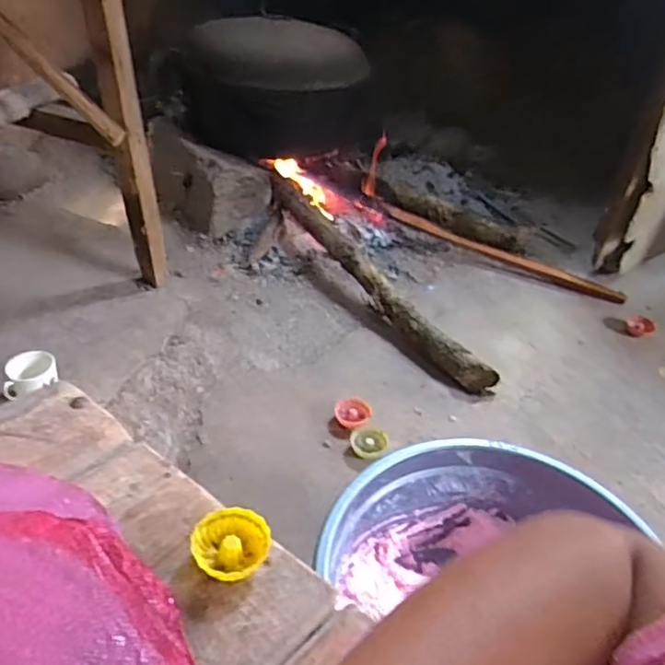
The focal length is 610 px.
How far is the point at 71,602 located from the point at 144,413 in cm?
63.8

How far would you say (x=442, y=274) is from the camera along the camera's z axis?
155.2cm

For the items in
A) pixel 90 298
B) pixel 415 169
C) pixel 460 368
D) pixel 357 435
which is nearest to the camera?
pixel 357 435

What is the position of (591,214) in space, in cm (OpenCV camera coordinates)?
(64.9, -29.6, 152.4)

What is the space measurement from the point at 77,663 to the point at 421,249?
133.5 centimetres

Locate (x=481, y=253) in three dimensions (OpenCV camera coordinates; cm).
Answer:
(38.8, -20.6, 159.0)

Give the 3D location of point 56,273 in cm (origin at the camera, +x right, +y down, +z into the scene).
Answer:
(-63.4, -13.7, 140.0)

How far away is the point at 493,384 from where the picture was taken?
1.164 m

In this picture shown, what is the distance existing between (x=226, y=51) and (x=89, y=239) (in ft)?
2.010

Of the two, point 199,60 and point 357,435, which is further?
point 199,60

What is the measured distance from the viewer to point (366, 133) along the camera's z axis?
77.01 inches

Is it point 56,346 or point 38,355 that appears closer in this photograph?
point 38,355

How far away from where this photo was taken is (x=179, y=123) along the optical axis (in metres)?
1.730

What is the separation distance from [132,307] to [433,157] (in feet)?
3.349

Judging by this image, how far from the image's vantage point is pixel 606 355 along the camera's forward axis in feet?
4.289

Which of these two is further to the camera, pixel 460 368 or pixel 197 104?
pixel 197 104

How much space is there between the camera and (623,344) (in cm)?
132.5

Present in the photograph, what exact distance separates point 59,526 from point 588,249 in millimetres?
1394

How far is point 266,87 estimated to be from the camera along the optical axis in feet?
5.391

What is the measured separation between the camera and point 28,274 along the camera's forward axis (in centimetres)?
137.7

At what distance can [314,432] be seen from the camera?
1.038m

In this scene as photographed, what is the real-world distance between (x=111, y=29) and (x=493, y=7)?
1192mm

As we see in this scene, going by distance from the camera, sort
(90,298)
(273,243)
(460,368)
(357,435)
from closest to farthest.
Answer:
(357,435) < (460,368) < (90,298) < (273,243)
